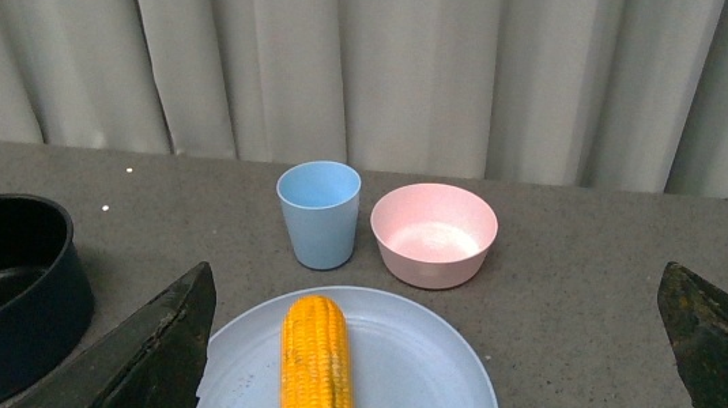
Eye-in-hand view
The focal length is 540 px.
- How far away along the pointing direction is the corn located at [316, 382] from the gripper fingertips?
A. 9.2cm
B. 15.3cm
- B
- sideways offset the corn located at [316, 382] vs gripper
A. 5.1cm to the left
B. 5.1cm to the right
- A
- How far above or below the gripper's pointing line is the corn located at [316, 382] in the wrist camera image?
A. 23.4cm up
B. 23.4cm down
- B
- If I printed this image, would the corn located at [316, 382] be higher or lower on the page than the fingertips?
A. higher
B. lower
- B
